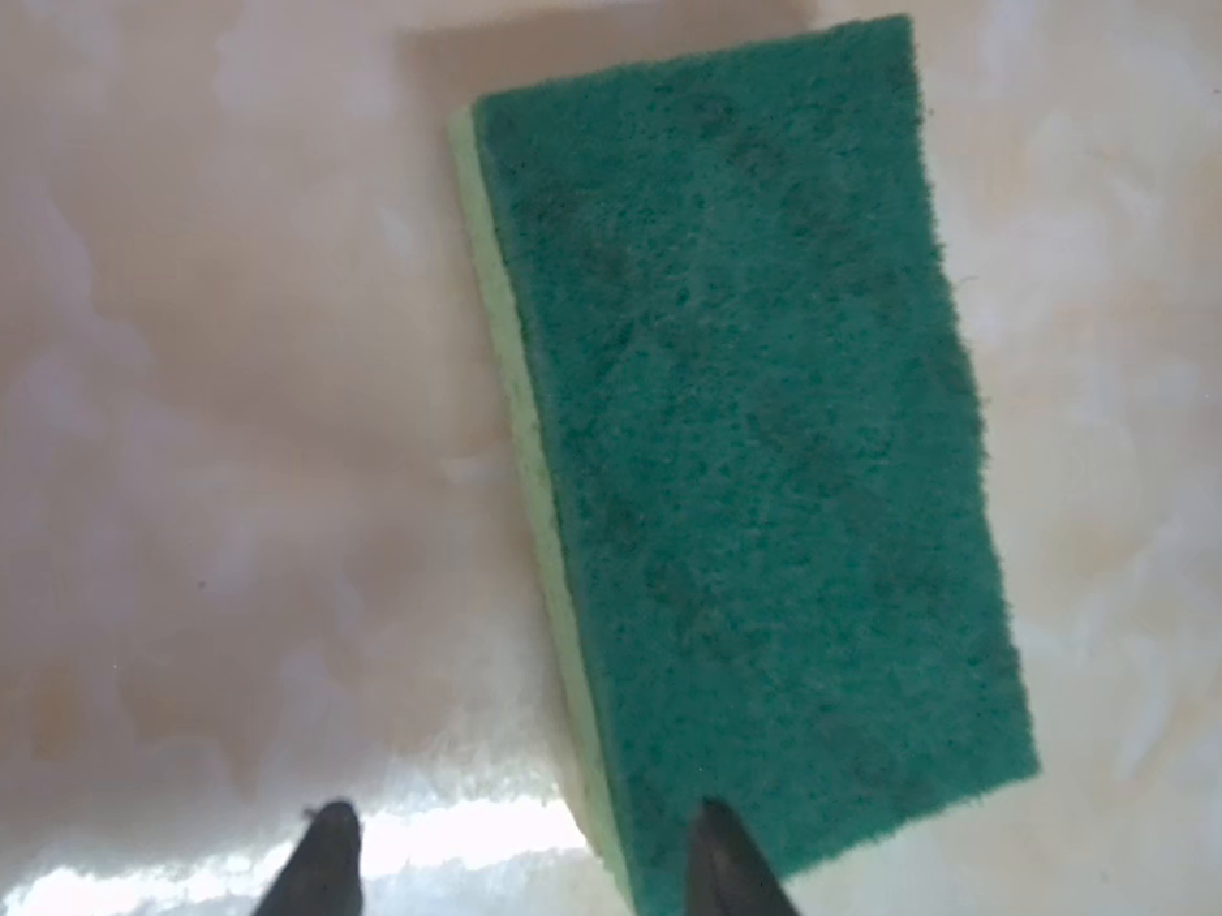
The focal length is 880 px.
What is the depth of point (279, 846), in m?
0.13
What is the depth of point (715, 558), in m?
0.13
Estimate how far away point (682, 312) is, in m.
0.12
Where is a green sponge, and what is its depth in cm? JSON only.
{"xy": [695, 203], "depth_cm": 12.5}
